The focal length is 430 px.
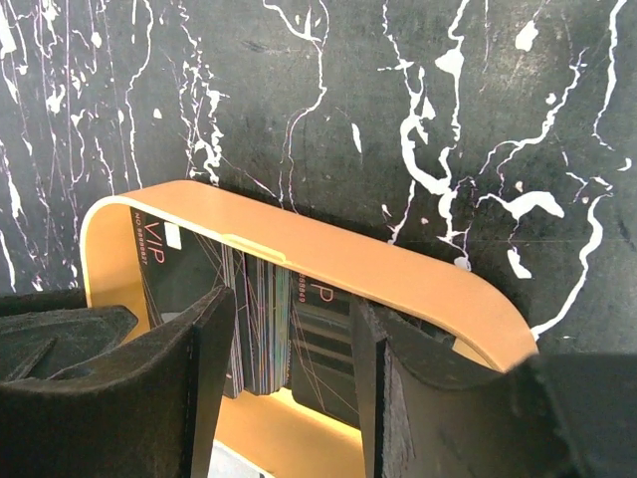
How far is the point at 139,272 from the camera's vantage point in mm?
209

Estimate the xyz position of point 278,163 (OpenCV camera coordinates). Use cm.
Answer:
(-1.6, -3.0, 17.5)

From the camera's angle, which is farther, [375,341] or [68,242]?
[68,242]

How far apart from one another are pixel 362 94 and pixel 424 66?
0.074 feet

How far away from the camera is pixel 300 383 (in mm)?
197

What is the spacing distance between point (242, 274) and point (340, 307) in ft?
0.14

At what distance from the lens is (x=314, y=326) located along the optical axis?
0.592 ft

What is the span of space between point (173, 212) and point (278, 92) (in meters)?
0.06

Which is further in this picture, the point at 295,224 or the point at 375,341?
the point at 295,224

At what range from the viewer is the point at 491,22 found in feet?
0.40

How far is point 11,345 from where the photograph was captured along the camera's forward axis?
168mm

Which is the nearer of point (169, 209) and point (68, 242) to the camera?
point (169, 209)

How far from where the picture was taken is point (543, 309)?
14.1 cm

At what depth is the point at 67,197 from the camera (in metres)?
0.26

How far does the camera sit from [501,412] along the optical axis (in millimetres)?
42

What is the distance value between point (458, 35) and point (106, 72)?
0.17 m

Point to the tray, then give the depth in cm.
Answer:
[337,254], 14.1 cm

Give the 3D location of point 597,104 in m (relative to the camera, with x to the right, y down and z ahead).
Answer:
(0.075, -0.036, 0.117)
